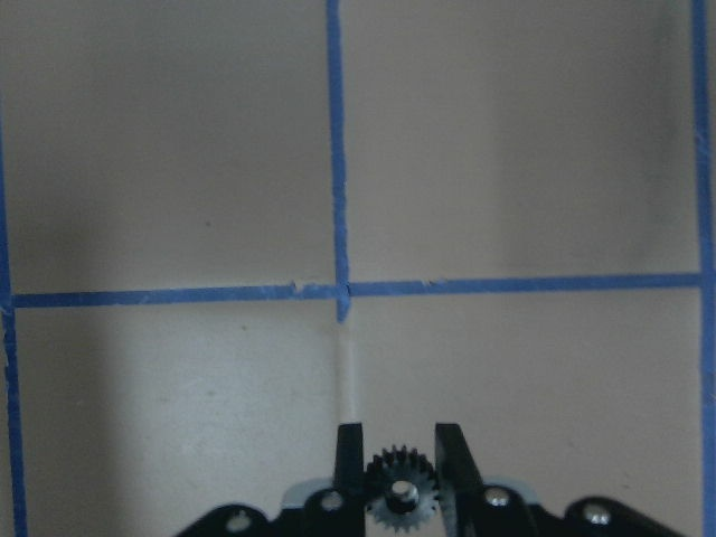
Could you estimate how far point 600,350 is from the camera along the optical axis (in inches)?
13.84

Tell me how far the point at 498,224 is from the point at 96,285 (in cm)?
28.4

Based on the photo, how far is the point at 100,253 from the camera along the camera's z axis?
1.197 feet

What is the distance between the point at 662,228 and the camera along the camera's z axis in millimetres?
347

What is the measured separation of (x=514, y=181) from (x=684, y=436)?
0.686 ft

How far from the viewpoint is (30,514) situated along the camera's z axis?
14.70 inches

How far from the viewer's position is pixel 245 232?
1.180ft

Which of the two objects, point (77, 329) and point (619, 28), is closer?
point (619, 28)

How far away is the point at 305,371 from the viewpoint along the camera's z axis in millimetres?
361

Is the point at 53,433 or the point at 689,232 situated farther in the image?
the point at 53,433

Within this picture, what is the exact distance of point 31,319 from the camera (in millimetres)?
369

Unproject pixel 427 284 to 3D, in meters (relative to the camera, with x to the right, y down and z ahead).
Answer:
(0.044, 0.013, 0.355)

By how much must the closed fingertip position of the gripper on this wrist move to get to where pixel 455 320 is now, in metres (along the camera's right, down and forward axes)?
(0.052, -0.022, 0.196)

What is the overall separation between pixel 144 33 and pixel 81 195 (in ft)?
0.400

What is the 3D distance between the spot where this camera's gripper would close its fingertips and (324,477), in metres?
0.226

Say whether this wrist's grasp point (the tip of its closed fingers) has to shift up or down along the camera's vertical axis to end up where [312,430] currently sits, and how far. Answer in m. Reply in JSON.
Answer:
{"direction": "down", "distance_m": 0.056}

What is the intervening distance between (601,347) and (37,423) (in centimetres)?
40.2

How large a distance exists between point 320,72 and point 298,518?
0.306 meters

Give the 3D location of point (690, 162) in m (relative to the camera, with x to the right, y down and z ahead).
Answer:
(0.219, -0.069, 0.345)

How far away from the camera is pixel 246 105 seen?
357 mm

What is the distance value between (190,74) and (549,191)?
0.260 meters

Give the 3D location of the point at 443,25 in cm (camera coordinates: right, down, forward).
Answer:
(5.4, -16.3, 35.0)

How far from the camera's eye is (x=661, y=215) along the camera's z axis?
13.66 inches

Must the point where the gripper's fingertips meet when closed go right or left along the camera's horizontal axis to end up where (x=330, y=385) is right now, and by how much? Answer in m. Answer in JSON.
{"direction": "left", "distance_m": 0.034}
